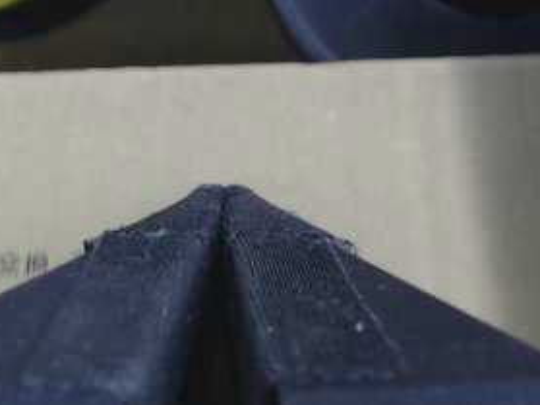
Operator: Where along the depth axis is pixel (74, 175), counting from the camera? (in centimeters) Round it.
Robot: 17 cm
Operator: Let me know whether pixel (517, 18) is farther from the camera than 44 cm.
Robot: No
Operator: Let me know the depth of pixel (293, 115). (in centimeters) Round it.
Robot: 18 cm
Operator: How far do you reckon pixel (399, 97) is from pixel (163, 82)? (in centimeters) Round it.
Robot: 3 cm
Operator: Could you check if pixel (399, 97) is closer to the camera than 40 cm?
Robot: Yes
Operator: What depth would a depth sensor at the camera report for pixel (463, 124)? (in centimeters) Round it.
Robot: 18 cm
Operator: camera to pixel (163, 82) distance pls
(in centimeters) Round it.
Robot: 18 cm
